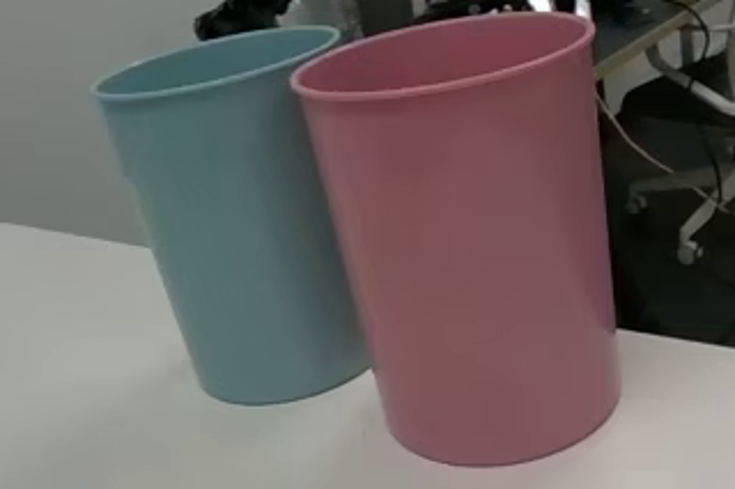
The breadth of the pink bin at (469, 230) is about 146 millimeters.
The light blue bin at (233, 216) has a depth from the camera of 552 millimeters.
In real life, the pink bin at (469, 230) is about 270 millimeters long.
